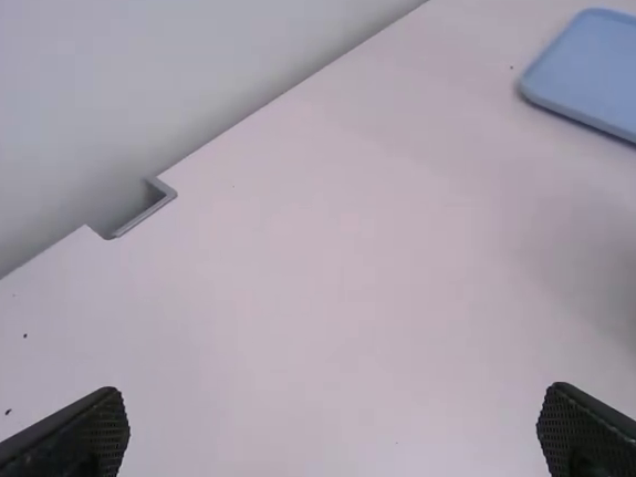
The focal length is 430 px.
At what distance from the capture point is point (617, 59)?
1.664 ft

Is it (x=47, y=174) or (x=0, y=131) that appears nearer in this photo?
(x=0, y=131)

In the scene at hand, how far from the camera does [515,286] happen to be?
0.305 meters

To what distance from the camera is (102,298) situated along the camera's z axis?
29.5 centimetres

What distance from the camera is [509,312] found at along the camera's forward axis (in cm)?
29.1

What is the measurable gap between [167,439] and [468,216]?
0.268m

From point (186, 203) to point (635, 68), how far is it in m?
0.526

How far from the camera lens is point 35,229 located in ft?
1.087

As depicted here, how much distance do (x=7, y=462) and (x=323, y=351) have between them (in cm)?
21.8

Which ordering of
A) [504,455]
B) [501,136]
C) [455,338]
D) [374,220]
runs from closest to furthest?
[504,455], [455,338], [374,220], [501,136]

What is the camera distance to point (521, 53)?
519mm

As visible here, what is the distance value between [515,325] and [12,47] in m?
0.363

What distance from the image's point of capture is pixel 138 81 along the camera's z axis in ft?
1.122

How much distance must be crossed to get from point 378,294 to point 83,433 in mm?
236

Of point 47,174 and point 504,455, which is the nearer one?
point 504,455

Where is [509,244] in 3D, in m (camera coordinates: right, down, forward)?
(0.149, 0.004, 0.331)

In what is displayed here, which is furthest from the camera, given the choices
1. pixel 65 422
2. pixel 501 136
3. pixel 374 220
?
pixel 501 136

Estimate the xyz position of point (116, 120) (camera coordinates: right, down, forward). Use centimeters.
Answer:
(-15.6, -9.2, 34.3)

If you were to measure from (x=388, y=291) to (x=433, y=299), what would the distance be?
31 mm

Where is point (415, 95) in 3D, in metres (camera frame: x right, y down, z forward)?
(0.103, -0.150, 0.456)

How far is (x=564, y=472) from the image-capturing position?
8.2cm

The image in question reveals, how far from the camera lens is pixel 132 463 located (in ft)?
0.753

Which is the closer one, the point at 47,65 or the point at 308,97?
the point at 47,65
